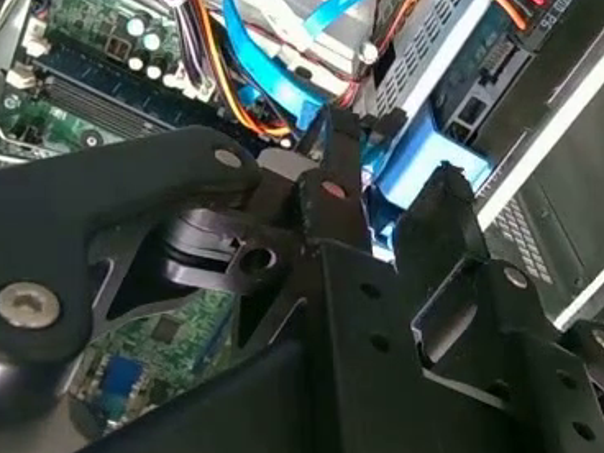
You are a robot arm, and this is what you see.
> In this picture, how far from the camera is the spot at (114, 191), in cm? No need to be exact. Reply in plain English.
It's roughly 9 cm from the lens.
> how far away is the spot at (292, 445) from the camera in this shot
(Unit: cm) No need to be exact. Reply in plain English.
Somewhere near 7 cm.
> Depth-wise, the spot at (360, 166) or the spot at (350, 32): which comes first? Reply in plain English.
The spot at (360, 166).
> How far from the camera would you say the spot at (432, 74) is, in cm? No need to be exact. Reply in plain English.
Estimated at 19 cm.
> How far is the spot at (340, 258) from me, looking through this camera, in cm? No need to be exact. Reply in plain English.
Maybe 9 cm.
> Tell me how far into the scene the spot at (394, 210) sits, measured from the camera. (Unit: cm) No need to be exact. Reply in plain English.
I'd estimate 20 cm.
